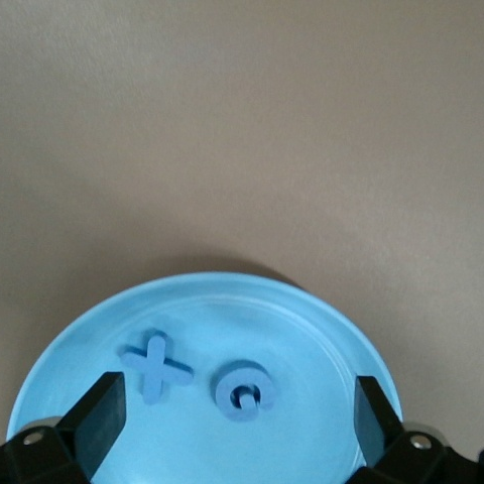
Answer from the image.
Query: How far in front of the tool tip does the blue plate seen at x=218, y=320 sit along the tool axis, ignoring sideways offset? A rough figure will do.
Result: 4 centimetres
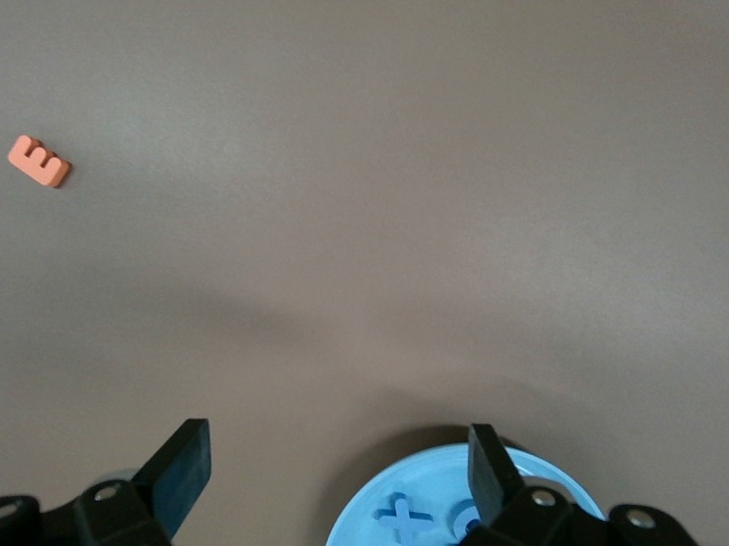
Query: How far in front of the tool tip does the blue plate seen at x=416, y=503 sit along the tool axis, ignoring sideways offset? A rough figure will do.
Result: 13 centimetres
